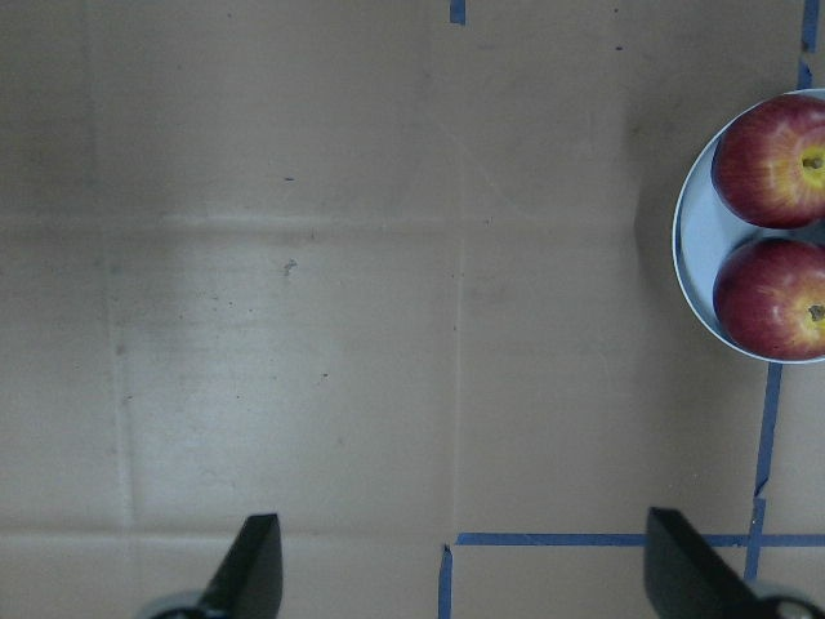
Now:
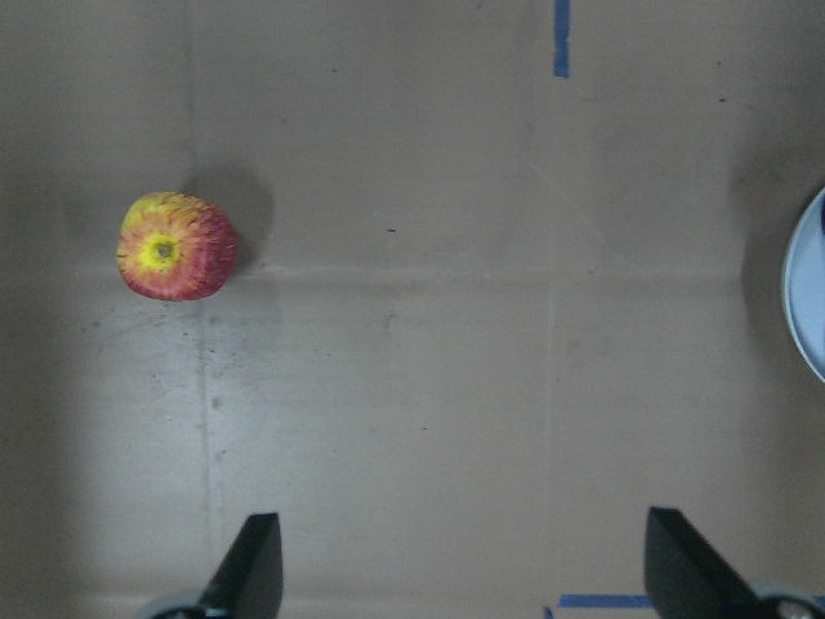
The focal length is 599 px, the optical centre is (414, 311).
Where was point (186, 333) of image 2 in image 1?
[88, 281]
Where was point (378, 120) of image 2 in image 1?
[273, 67]
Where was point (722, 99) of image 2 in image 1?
[618, 48]
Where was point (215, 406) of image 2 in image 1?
[120, 353]
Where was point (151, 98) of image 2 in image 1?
[45, 43]
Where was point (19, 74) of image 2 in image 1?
out of view
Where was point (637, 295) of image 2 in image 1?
[533, 245]
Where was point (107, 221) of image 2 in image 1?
[6, 168]
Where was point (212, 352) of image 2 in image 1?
[114, 300]
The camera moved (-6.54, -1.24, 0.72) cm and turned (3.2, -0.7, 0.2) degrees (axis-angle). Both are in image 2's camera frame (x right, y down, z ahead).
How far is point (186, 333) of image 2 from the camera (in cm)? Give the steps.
Same point in image 1: (88, 281)
Lens distortion: small
With the camera's turn undone = (88, 281) rotated by (-3.2, 0.7, -0.2) degrees = (98, 316)
Parallax in x = 98 - 186 = -88 px
Pixels from centre = 98 - 414 = -316 px
Depth = (focal length · move right - pixels from centre · move ahead) / parallax = (599 · (-6.54) - (-316) · 0.72) / (-88) = (-3917.46 - (-227.52)) / (-88) = -3689.94 / (-88) = 41.9 cm
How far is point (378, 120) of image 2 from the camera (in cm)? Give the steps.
Same point in image 1: (273, 67)
Lens distortion: small
With the camera's turn undone = (273, 67) rotated by (-3.2, 0.7, -0.2) degrees = (283, 106)
Parallax in x = 283 - 378 = -95 px
Pixels from centre = 283 - 414 = -131 px
Depth = (focal length · move right - pixels from centre · move ahead) / parallax = (599 · (-6.54) - (-131) · 0.72) / (-95) = (-3917.46 - (-94.32)) / (-95) = -3823.14 / (-95) = 40.2 cm
